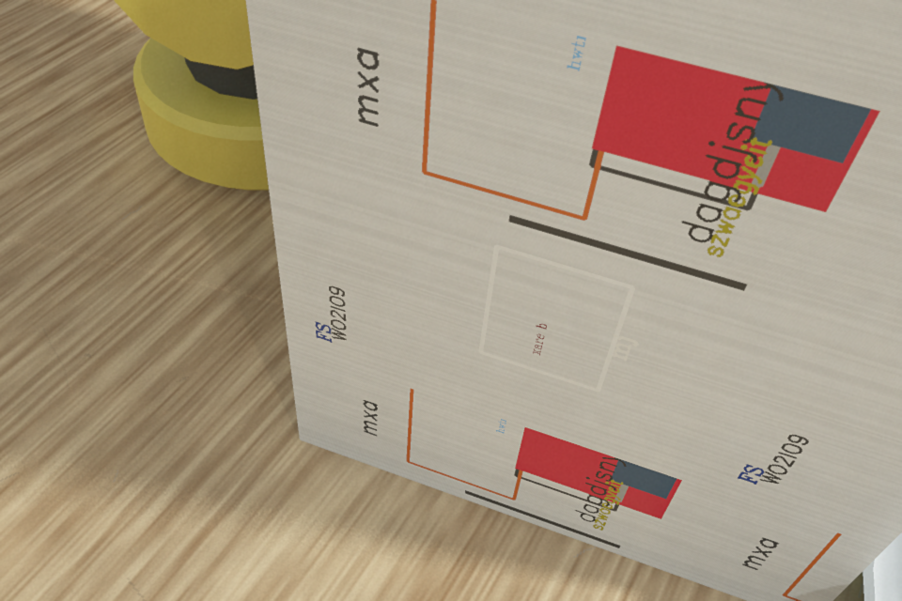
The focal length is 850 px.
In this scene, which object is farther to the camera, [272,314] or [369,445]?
[272,314]

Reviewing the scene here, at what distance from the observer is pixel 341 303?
232 millimetres

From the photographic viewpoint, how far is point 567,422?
23.4cm

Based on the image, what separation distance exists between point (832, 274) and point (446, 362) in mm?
104

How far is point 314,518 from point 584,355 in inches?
4.60

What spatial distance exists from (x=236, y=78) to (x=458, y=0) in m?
0.229

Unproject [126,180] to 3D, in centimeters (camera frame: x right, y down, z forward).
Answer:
(-14.5, -5.4, 37.9)

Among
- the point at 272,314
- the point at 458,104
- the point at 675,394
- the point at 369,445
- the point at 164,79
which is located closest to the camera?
the point at 458,104

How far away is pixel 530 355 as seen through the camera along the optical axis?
22.0 cm

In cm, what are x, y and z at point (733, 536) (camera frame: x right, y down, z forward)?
(8.2, 6.8, 24.5)

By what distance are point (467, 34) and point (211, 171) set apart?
0.776 feet

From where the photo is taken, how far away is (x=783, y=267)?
17.2 cm

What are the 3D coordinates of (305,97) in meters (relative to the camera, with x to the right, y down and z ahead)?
(-0.032, -0.044, 0.185)

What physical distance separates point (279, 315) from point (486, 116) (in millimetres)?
183

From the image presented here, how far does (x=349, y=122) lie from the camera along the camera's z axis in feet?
0.608

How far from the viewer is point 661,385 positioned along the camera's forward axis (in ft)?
0.690

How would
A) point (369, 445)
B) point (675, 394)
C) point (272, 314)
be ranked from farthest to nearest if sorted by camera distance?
point (272, 314) > point (369, 445) > point (675, 394)

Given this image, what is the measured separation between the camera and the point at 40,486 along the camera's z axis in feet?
0.912

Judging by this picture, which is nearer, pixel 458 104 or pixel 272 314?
pixel 458 104

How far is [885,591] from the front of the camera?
0.253m

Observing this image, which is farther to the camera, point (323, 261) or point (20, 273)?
point (20, 273)

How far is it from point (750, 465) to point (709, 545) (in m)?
0.044

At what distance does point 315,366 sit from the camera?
0.259 metres
